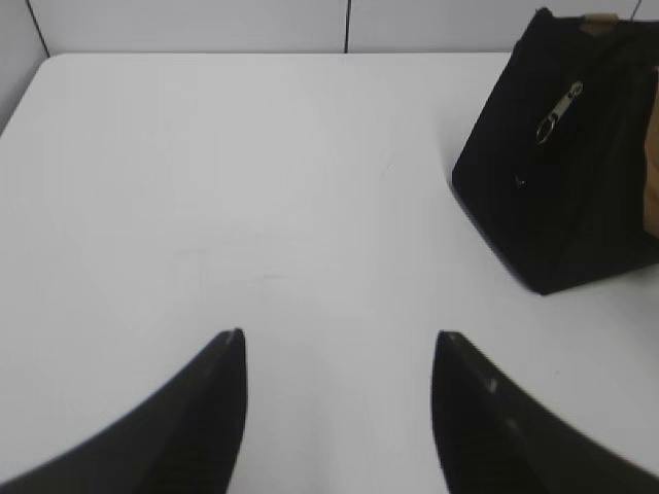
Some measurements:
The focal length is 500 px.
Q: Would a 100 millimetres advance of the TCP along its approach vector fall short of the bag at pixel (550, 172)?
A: Yes
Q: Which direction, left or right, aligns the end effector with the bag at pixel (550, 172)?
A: right
